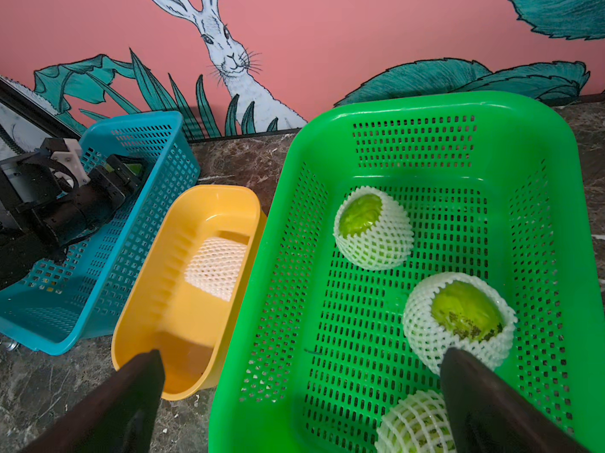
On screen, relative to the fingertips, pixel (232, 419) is lower.
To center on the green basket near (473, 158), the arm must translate right.
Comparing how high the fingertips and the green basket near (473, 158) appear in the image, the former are lower.
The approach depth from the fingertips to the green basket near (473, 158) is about 25 centimeters.
